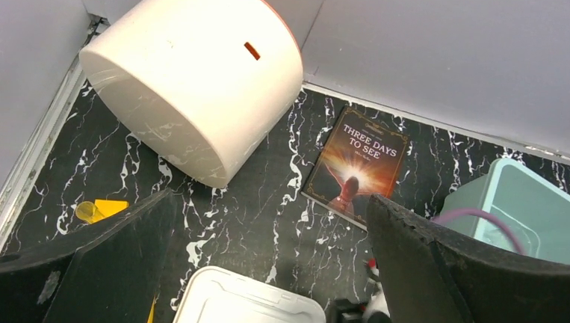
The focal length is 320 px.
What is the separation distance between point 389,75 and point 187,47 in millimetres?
423

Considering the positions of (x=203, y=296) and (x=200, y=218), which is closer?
(x=203, y=296)

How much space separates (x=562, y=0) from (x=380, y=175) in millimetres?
348

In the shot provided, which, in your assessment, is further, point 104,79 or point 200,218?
point 200,218

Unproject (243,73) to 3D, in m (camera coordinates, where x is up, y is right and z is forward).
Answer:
(0.094, -0.044, 0.344)

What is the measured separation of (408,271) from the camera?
106mm

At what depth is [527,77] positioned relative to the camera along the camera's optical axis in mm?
569

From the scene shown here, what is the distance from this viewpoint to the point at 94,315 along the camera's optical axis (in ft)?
0.273

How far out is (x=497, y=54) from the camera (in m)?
0.533

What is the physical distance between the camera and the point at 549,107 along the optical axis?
63.0 cm

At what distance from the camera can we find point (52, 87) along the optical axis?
528 mm

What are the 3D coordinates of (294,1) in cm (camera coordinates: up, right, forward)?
(24.9, 1.5, 49.8)

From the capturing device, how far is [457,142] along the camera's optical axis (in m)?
0.690

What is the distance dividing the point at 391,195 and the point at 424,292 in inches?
20.10

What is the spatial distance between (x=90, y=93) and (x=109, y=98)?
0.539ft

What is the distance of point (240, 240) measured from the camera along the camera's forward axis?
0.514 metres

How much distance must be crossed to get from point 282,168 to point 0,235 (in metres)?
0.430

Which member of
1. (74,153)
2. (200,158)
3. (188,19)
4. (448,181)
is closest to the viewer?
(188,19)

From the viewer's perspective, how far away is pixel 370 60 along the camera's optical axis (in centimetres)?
59.0

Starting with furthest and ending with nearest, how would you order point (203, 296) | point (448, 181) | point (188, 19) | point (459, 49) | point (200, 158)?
point (448, 181)
point (459, 49)
point (203, 296)
point (200, 158)
point (188, 19)

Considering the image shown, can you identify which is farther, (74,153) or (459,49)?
(459,49)

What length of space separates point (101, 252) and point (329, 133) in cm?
55.7

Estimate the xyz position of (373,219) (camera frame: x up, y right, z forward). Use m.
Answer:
(-0.025, 0.038, 0.140)
